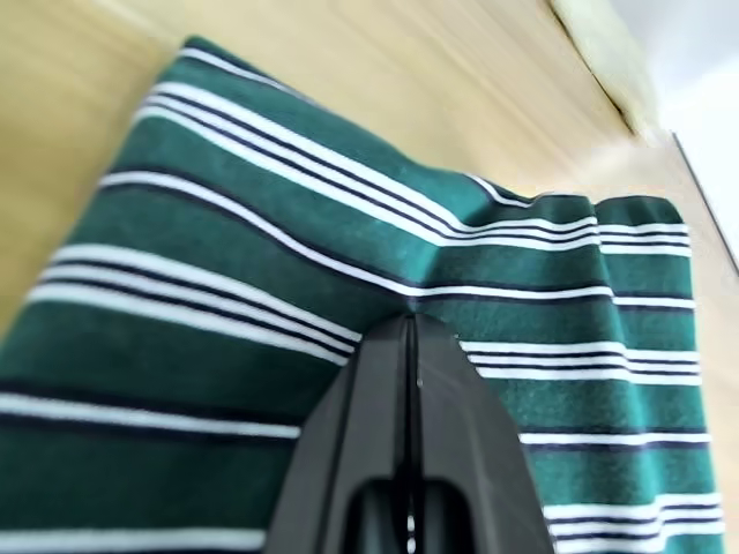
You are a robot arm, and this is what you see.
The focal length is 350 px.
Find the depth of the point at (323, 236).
About 9.2 centimetres.
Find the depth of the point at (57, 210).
About 8.1 centimetres.
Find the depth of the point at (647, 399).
About 11.6 centimetres.
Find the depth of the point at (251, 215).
About 8.3 centimetres.
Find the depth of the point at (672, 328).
About 12.2 centimetres.
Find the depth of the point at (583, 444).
About 9.6 centimetres.
